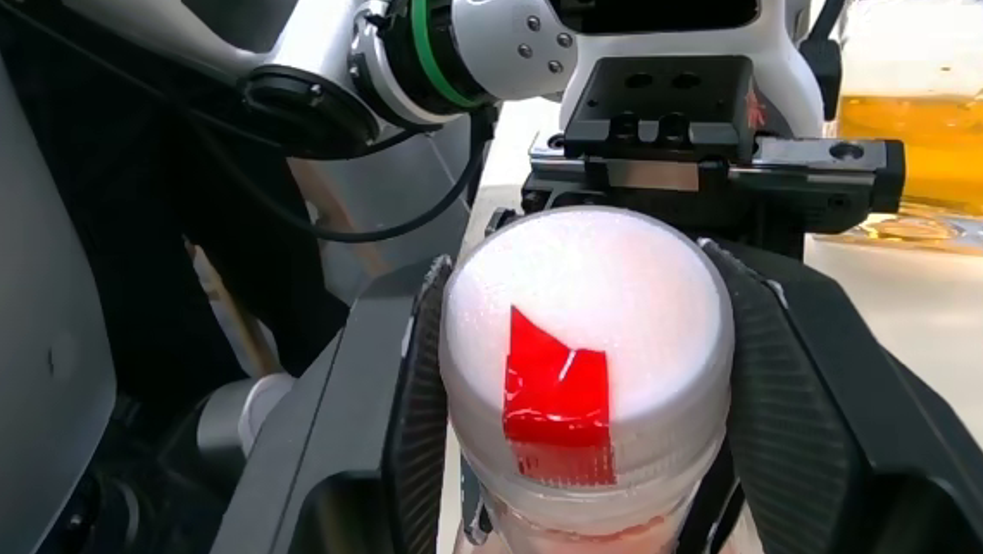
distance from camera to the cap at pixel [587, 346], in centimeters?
7.7 centimeters
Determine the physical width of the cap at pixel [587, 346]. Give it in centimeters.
3.4 centimeters
